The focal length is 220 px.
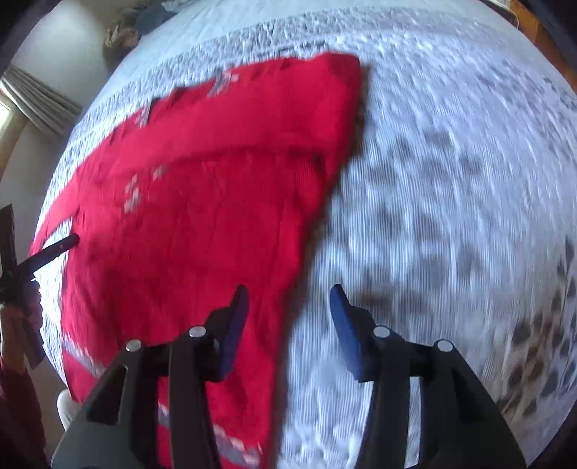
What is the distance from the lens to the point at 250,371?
12.1cm

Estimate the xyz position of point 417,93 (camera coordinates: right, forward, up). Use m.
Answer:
(0.115, 0.142, 0.129)

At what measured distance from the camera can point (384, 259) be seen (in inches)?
4.91

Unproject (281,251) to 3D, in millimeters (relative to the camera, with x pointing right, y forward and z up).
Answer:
(-4, 141, -9)

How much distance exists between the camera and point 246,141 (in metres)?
0.171

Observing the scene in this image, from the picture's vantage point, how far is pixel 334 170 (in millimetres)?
146

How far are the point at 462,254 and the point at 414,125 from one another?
102 millimetres

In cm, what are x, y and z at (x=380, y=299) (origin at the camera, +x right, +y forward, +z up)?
(5.4, 12.0, -3.6)

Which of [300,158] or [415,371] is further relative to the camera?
[300,158]

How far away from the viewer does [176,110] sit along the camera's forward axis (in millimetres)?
236

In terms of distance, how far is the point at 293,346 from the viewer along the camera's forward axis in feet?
0.399

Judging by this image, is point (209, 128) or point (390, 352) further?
point (209, 128)

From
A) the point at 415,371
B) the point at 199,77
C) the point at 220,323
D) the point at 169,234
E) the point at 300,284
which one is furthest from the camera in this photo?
the point at 199,77

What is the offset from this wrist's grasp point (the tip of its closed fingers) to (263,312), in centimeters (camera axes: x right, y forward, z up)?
(-1.7, 0.2, -1.0)

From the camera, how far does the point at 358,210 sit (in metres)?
0.134

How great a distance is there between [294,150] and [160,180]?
0.456ft

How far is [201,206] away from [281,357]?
0.127 meters

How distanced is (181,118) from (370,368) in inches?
11.63

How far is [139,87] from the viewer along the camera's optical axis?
0.329 metres

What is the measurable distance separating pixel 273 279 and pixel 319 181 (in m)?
0.072

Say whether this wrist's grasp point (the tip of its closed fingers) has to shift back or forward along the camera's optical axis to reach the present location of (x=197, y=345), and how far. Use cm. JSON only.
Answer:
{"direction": "back", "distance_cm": 6.0}

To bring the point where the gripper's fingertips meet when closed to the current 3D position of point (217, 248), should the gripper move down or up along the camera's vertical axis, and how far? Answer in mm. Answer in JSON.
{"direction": "up", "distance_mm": 29}

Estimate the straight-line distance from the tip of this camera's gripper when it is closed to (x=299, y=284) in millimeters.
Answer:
10

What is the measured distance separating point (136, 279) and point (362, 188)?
8.17 inches

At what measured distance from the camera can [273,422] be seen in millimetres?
108

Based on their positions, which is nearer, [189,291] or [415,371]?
[415,371]

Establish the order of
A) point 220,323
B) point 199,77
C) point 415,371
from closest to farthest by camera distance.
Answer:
point 415,371
point 220,323
point 199,77
